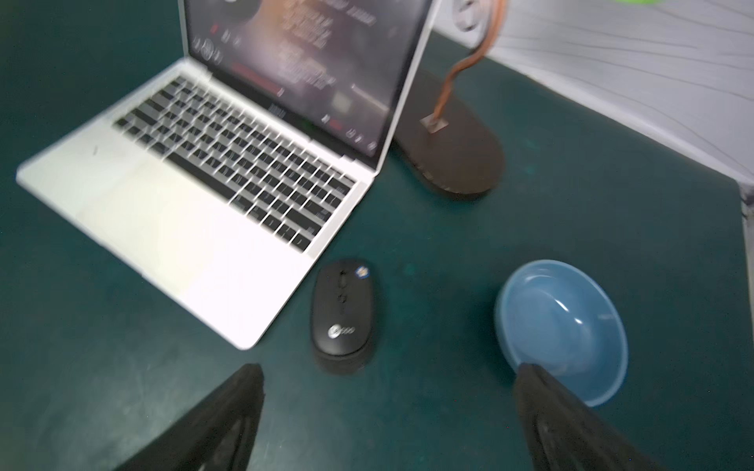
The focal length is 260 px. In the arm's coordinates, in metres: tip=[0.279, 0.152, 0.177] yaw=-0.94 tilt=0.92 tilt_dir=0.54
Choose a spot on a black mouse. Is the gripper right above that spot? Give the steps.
Black mouse: at (344, 314)
Going straight down, the gripper lands at: (359, 373)
Error right in the image: about -0.017 m
Error up in the image: about 0.045 m
Image right, in the arm's axes = (cos(yaw), sin(yaw)) = (cos(-0.94), sin(-0.94)) = (0.590, -0.808)
Image up, in the arm's axes = (-sin(yaw), cos(yaw)) = (0.808, 0.590)
Move = error right * image right + error up * image up = -0.017 * (0.590, -0.808) + 0.045 * (0.808, 0.590) = (0.026, 0.040) m
Goal = tip + move = (0.279, 0.152) + (0.026, 0.040) = (0.305, 0.192) m
Distance to move = sqrt(0.026^2 + 0.040^2) = 0.048 m
Lined up (within 0.02 m)? 0.048 >= 0.02, so no
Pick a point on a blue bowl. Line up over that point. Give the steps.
Blue bowl: at (563, 326)
Going straight down, the gripper lands at: (359, 373)
Error right in the image: about 0.214 m
Error up in the image: about 0.043 m
Image right, in the arm's axes = (cos(yaw), sin(yaw)) = (cos(-0.94), sin(-0.94)) = (0.590, -0.808)
Image up, in the arm's axes = (-sin(yaw), cos(yaw)) = (0.808, 0.590)
Move = error right * image right + error up * image up = 0.214 * (0.590, -0.808) + 0.043 * (0.808, 0.590) = (0.161, -0.148) m
Goal = tip + move = (0.279, 0.152) + (0.161, -0.148) = (0.440, 0.004) m
Distance to move = sqrt(0.161^2 + (-0.148)^2) = 0.219 m
Lined up already (within 0.02 m)? 0.219 >= 0.02, so no
